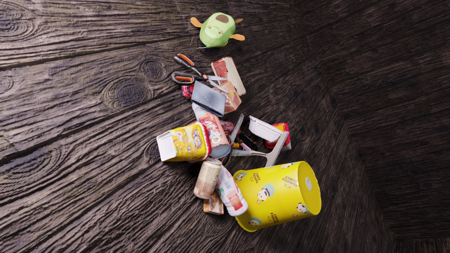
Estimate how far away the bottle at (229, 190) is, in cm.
102.8
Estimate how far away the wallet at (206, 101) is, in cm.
104.0
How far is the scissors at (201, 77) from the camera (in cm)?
110.0
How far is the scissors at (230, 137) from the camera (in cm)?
114.7
